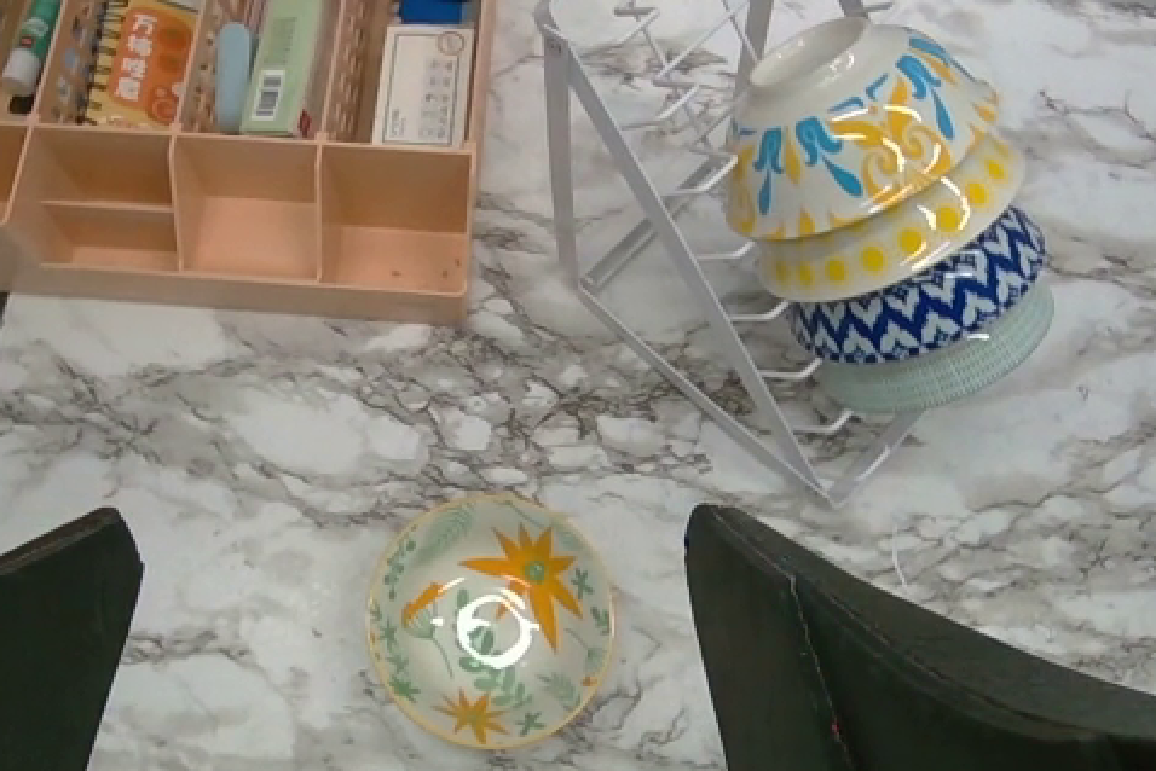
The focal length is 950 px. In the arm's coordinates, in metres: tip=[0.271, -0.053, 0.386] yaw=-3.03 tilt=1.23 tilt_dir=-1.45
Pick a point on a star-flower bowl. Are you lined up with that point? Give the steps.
Star-flower bowl: pixel (492, 619)
Spot straight below the gripper: (449, 686)
Offset right in the picture ~ 0.022 m
Offset up in the picture ~ 0.034 m
Picture right, in the arm's axes = (cos(yaw), sin(yaw)) = (cos(-3.03), sin(-3.03)) = (-0.994, -0.111)
Picture up, in the arm's axes = (-sin(yaw), cos(yaw)) = (0.111, -0.994)
Move = offset right * picture right + offset up * picture up = 0.022 * (-0.994, -0.111) + 0.034 * (0.111, -0.994) = (-0.018, -0.036) m
Goal = tip + move = (0.271, -0.053) + (-0.018, -0.036) = (0.253, -0.089) m
Distance to move = sqrt((-0.018)**2 + (-0.036)**2) = 0.040 m
Lined up (within 0.02 m)? 0.040 >= 0.02, so no
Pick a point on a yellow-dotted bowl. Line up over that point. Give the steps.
Yellow-dotted bowl: pixel (896, 225)
Spot straight below the gripper: (449, 686)
Offset right in the picture ~ 0.187 m
Offset up in the picture ~ 0.169 m
Picture right, in the arm's axes = (cos(yaw), sin(yaw)) = (cos(-3.03), sin(-3.03)) = (-0.994, -0.111)
Picture up, in the arm's axes = (-sin(yaw), cos(yaw)) = (0.111, -0.994)
Move = offset right * picture right + offset up * picture up = 0.187 * (-0.994, -0.111) + 0.169 * (0.111, -0.994) = (-0.167, -0.189) m
Goal = tip + move = (0.271, -0.053) + (-0.167, -0.189) = (0.104, -0.242) m
Distance to move = sqrt((-0.167)**2 + (-0.189)**2) = 0.252 m
Already lined up (within 0.02 m)? 0.252 >= 0.02, so no
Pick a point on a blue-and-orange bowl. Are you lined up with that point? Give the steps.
Blue-and-orange bowl: pixel (859, 105)
Spot straight below the gripper: (449, 686)
Offset right in the picture ~ 0.167 m
Offset up in the picture ~ 0.208 m
Picture right, in the arm's axes = (cos(yaw), sin(yaw)) = (cos(-3.03), sin(-3.03)) = (-0.994, -0.111)
Picture up, in the arm's axes = (-sin(yaw), cos(yaw)) = (0.111, -0.994)
Move = offset right * picture right + offset up * picture up = 0.167 * (-0.994, -0.111) + 0.208 * (0.111, -0.994) = (-0.143, -0.225) m
Goal = tip + move = (0.271, -0.053) + (-0.143, -0.225) = (0.128, -0.278) m
Distance to move = sqrt((-0.143)**2 + (-0.225)**2) = 0.267 m
Lined up (within 0.02 m)? 0.267 >= 0.02, so no
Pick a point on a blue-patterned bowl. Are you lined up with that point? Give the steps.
Blue-patterned bowl: pixel (929, 296)
Spot straight below the gripper: (449, 686)
Offset right in the picture ~ 0.209 m
Offset up in the picture ~ 0.150 m
Picture right, in the arm's axes = (cos(yaw), sin(yaw)) = (cos(-3.03), sin(-3.03)) = (-0.994, -0.111)
Picture up, in the arm's axes = (-sin(yaw), cos(yaw)) = (0.111, -0.994)
Move = offset right * picture right + offset up * picture up = 0.209 * (-0.994, -0.111) + 0.150 * (0.111, -0.994) = (-0.191, -0.172) m
Goal = tip + move = (0.271, -0.053) + (-0.191, -0.172) = (0.080, -0.225) m
Distance to move = sqrt((-0.191)**2 + (-0.172)**2) = 0.257 m
Lined up (within 0.02 m)? 0.257 >= 0.02, so no
